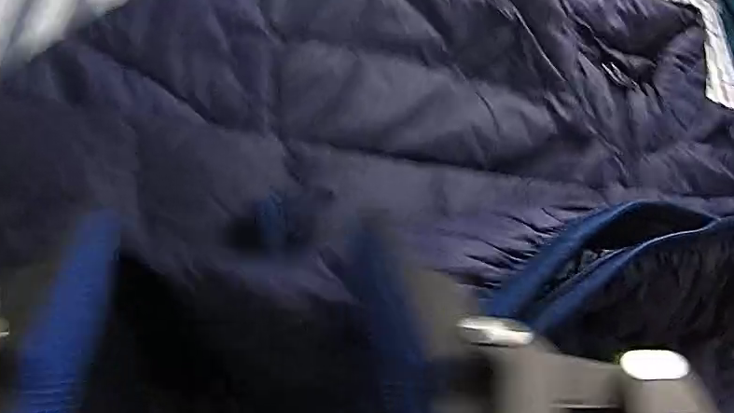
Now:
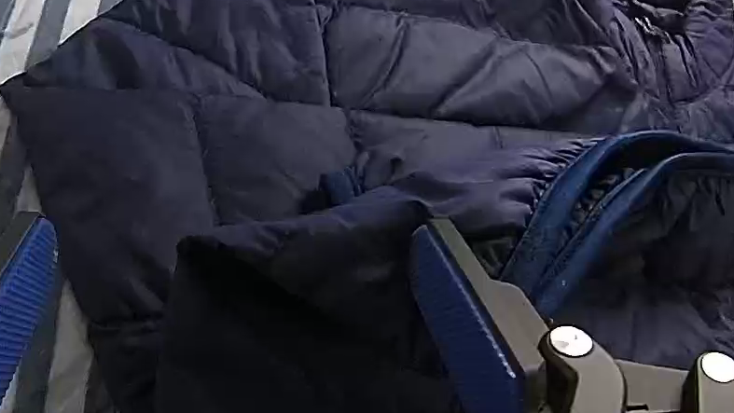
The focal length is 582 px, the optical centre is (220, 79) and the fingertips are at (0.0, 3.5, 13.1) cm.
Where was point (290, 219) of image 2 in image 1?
[215, 240]
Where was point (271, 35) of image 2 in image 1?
[219, 62]
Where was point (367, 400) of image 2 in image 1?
out of view
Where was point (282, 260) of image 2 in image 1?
[194, 279]
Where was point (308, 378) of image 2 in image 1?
[215, 391]
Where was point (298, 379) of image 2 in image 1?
[206, 392]
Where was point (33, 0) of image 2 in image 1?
out of view
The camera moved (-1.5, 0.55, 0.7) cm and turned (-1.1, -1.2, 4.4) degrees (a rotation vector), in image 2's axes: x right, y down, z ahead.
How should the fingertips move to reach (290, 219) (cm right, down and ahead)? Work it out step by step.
Same point in image 1: (215, 240)
Lens distortion: small
Without the rotation = (215, 240) rotated by (1.1, 1.2, -4.4) degrees = (239, 228)
Parallax in x = 239 - 290 = -51 px
Pixels from centre = 239 - 220 = 19 px
Depth = (focal length * move right - pixels from centre * move ahead) / parallax = (582 * (-1.5) - 19 * 0.7) / (-51) = (-873 - 13.3) / (-51) = -886.3 / (-51) = 17.4 cm
Right of the camera: about 2.2 cm
Down from the camera: about 4.3 cm
Offset = (right, down, depth) - fingertips = (2.2, 4.3, 17.4) - (0.0, 3.5, 13.1) = (2.2, 0.8, 4.3) cm
Between the fingers? no
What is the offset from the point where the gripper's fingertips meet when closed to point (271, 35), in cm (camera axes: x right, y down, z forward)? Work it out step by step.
Same point in image 1: (219, 62)
Lens distortion: small
Without the rotation = (219, 62) rotated by (1.1, 1.2, -4.4) degrees = (229, 50)
Parallax in x = 229 - 271 = -42 px
Pixels from centre = 229 - 220 = 9 px
Depth = (focal length * move right - pixels from centre * move ahead) / parallax = (582 * (-1.5) - 9 * 0.7) / (-42) = (-873 - 6.3) / (-42) = -879.3 / (-42) = 20.9 cm
Right of the camera = (x - centre x) * depth / focal length = (271 - 220) * 20.9 / 582 = 1.8 cm
Down from the camera = (y - centre y) * depth / focal length = (35 - 79) * 20.9 / 582 = -1.6 cm
Offset = (right, down, depth) - fingertips = (1.8, -1.6, 20.9) - (0.0, 3.5, 13.1) = (1.8, -5.1, 7.8) cm
Between the fingers? no
